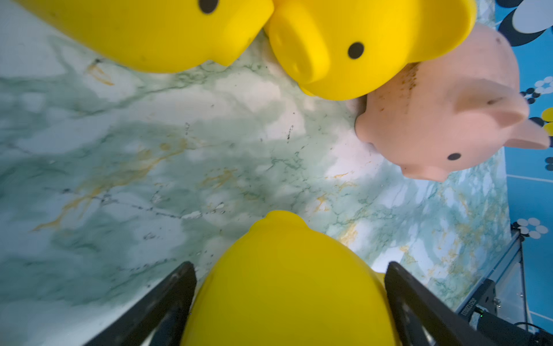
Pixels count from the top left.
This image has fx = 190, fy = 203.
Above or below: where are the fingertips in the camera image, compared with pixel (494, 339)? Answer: above
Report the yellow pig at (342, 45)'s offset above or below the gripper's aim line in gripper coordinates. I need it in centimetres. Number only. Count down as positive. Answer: -9.3
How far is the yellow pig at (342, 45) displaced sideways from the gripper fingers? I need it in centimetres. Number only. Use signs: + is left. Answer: -2.8
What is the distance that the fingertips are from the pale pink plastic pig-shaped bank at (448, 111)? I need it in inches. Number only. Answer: 5.4
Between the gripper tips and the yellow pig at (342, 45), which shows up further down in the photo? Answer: the gripper tips
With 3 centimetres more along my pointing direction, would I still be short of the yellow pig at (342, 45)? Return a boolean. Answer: true
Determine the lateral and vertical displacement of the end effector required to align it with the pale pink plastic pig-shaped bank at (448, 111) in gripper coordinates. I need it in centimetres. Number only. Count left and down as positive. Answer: [-10.6, -5.9]
